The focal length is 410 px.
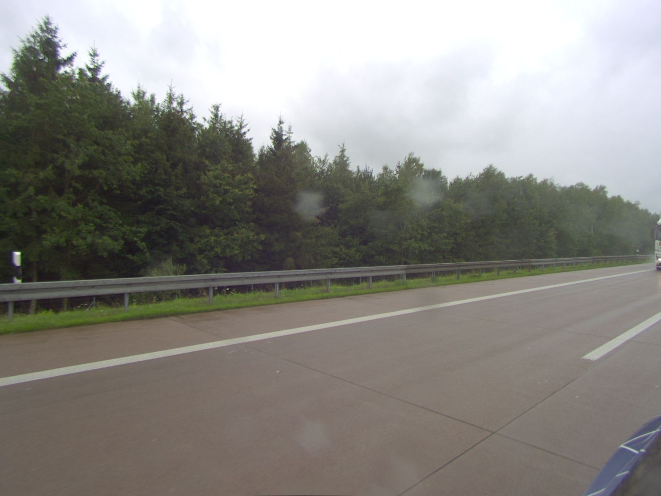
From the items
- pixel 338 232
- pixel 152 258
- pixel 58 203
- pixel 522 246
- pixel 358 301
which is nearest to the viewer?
pixel 358 301

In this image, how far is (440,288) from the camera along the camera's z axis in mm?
14373

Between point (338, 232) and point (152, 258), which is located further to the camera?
point (338, 232)

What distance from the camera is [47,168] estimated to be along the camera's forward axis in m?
17.9

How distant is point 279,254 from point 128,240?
33.5 ft

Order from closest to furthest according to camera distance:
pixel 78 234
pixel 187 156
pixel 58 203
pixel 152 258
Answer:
pixel 58 203
pixel 78 234
pixel 152 258
pixel 187 156

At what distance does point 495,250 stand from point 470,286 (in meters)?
40.6

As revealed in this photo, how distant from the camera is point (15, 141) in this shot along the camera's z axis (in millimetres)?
20498

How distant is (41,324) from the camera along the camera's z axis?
6826 mm

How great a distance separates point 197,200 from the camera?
25228 millimetres

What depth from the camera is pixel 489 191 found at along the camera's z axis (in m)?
54.9

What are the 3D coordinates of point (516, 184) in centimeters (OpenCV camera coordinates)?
(2788, -914, 6359)

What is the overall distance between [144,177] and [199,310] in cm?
1726

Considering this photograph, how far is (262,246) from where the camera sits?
1148 inches

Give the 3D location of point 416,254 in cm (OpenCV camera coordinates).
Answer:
(818, 63, 3986)

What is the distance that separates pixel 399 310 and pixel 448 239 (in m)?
33.7

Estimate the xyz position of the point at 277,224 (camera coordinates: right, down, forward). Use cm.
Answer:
(-394, -163, 2988)

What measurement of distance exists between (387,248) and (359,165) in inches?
474

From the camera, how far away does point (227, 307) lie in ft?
30.9

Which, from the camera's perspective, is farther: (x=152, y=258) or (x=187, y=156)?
(x=187, y=156)

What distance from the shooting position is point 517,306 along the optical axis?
33.5 feet

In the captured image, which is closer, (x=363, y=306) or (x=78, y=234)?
(x=363, y=306)

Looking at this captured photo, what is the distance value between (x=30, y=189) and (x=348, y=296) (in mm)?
15256
